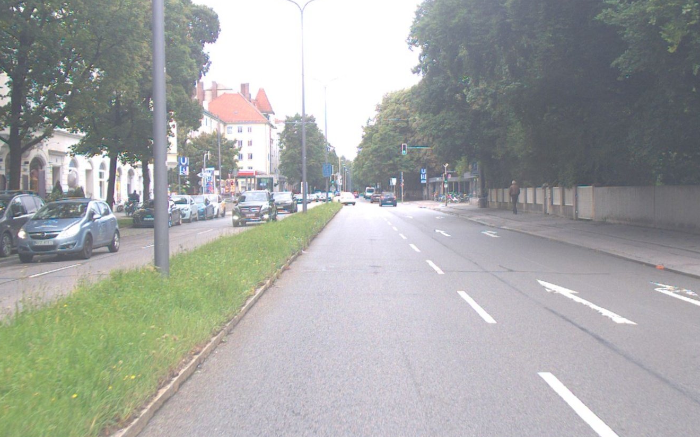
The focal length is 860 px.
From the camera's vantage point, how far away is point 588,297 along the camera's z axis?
12.7 m

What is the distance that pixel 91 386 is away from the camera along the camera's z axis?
17.2ft

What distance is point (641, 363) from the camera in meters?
7.68

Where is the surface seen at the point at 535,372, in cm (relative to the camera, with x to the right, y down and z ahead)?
(159, 126, 735)

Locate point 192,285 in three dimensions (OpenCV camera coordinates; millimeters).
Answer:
(-1887, 770, 10404)

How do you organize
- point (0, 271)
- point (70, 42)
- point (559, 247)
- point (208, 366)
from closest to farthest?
1. point (208, 366)
2. point (0, 271)
3. point (559, 247)
4. point (70, 42)

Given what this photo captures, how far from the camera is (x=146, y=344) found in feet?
21.6

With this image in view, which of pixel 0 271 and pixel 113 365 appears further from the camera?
pixel 0 271

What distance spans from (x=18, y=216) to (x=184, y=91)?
19.8m

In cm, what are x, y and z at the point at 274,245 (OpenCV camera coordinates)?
(-150, 51, 1728)

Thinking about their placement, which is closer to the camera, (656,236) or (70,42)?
(656,236)

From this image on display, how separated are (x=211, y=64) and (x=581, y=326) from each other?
4519cm

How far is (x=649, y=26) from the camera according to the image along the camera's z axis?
19386mm

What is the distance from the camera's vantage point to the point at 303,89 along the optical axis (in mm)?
39557

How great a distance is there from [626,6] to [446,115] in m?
33.9

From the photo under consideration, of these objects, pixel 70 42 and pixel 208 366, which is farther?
pixel 70 42

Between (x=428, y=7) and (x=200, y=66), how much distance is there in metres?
21.4

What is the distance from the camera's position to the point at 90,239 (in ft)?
72.4

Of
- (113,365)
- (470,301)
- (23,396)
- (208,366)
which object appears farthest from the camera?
(470,301)

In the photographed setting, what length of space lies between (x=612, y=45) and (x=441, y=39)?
571cm

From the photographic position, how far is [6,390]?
5.19 meters

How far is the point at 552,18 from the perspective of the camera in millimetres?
23697

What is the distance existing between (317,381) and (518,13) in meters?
18.9
